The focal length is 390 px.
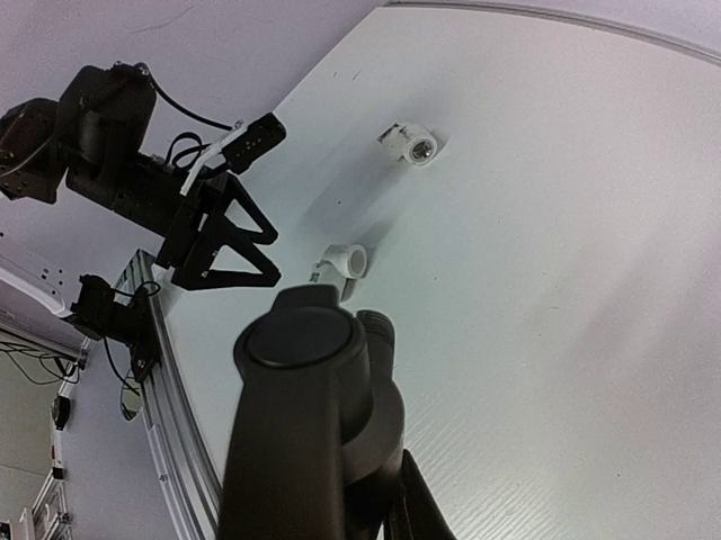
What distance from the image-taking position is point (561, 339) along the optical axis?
0.846 feet

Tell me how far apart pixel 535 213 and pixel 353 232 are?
19.7 centimetres

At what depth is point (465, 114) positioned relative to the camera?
0.407m

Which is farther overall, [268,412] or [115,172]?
[115,172]

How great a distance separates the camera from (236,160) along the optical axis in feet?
0.952

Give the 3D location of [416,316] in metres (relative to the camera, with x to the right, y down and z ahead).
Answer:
(0.056, 0.040, 0.338)

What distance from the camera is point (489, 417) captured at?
26.4cm

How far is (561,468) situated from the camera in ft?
0.715

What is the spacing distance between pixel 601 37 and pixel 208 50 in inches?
24.18

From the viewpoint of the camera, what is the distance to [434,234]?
1.194 ft

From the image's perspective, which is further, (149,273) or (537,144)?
(149,273)

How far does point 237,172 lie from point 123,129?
0.102 metres

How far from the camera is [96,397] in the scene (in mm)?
641

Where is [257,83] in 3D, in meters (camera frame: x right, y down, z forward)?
(-0.180, -0.355, 0.664)

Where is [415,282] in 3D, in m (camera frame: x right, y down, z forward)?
(0.058, 0.011, 0.353)

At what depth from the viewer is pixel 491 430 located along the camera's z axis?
0.259 metres

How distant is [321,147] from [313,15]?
33.9 cm

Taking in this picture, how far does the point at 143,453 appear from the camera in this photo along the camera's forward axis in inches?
18.77

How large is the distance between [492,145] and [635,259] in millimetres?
187

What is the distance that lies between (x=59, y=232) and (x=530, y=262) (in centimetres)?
78.1

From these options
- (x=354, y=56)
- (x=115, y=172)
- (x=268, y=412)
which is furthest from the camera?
(x=354, y=56)

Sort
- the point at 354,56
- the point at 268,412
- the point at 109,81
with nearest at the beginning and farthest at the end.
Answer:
the point at 268,412, the point at 109,81, the point at 354,56

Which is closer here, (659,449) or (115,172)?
(659,449)
